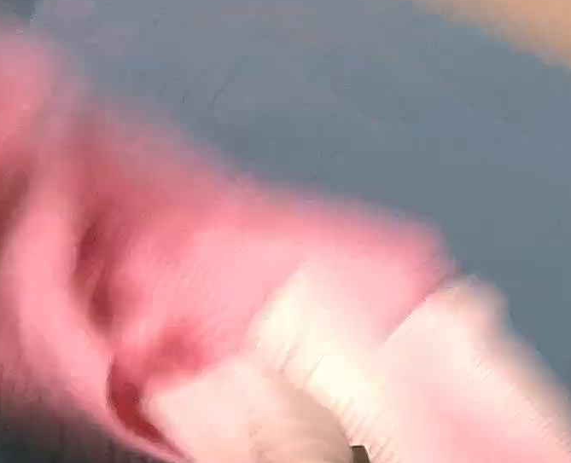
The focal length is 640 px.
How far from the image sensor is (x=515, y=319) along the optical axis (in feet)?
1.132

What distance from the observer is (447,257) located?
37.9 cm

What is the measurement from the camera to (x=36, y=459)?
0.694 feet

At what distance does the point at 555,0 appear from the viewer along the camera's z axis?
0.693 metres
